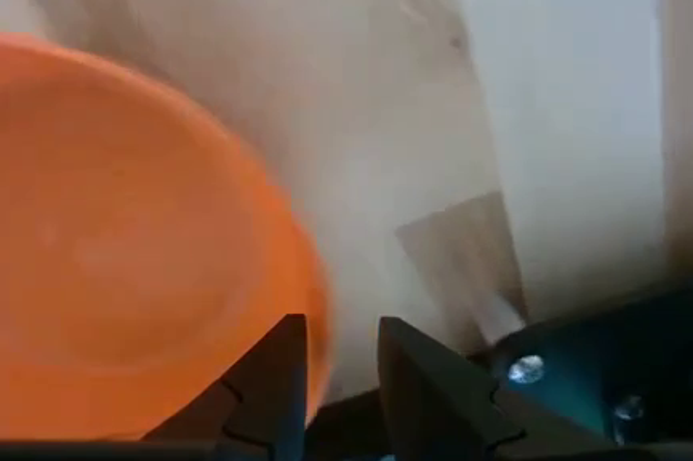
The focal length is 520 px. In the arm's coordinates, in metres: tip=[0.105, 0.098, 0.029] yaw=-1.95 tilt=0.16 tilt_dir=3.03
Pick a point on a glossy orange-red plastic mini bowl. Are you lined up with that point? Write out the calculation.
Glossy orange-red plastic mini bowl: pixel (47, 256)
Going straight down, the gripper lands at: (326, 225)
Error right in the picture ≈ -0.078 m
Error up in the picture ≈ -0.003 m
Picture right, in the arm's axes = (cos(yaw), sin(yaw)) = (cos(-1.95), sin(-1.95)) = (-0.370, -0.929)
Picture up, in the arm's axes = (-sin(yaw), cos(yaw)) = (0.929, -0.370)
Move = error right * picture right + error up * picture up = -0.078 * (-0.370, -0.929) + (-0.003) * (0.929, -0.370) = (0.026, 0.074) m
Target = tip + move = (0.105, 0.098) + (0.026, 0.074) = (0.131, 0.172) m
Length of the move = sqrt(0.026^2 + 0.074^2) = 0.078 m
Lined up (within 0.02 m)? 0.078 >= 0.02, so no
